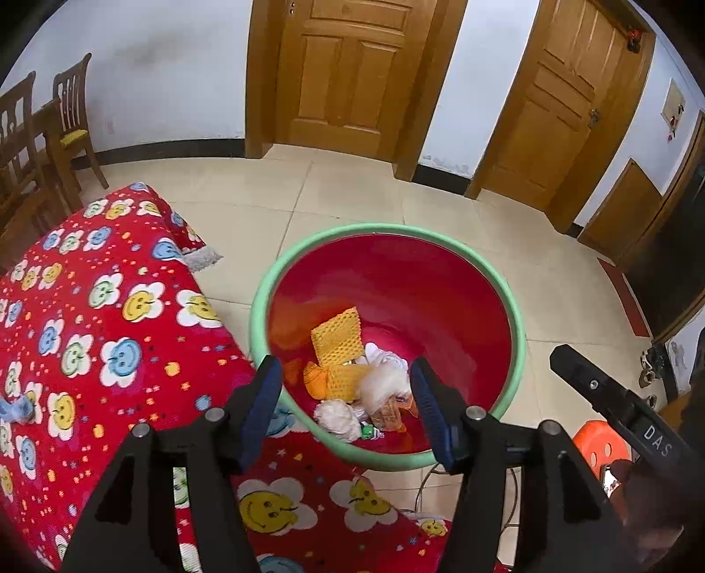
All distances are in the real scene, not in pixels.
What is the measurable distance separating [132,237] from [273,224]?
906 millimetres

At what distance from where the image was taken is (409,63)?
1058 millimetres

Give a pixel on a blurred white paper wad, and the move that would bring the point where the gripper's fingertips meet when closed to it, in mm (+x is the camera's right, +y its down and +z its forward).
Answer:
[379,388], offset (44, 106, 245)

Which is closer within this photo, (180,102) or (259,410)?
(259,410)

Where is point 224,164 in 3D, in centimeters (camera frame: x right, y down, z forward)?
(-71.3, -72.9, 131.5)

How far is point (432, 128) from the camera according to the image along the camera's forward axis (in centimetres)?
119.3

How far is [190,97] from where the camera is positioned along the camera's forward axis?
40.63 inches

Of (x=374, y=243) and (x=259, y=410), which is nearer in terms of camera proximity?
(x=259, y=410)

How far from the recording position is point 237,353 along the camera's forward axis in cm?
15.5

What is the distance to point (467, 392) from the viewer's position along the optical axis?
266 millimetres

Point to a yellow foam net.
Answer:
[337, 335]

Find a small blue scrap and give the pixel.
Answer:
(16, 408)

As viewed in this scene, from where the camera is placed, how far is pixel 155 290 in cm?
16.3

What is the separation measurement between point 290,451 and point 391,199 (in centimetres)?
132.3

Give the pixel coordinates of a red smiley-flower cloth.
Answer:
[110,331]

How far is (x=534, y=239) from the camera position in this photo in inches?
54.41

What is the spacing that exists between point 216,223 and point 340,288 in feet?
2.983

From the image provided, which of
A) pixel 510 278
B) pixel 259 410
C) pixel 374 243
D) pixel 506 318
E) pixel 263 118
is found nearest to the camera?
pixel 259 410

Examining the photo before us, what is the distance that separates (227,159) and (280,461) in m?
1.651

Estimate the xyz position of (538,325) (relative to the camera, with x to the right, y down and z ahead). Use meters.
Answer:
(0.824, 0.145, 0.969)

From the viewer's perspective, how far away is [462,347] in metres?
0.306
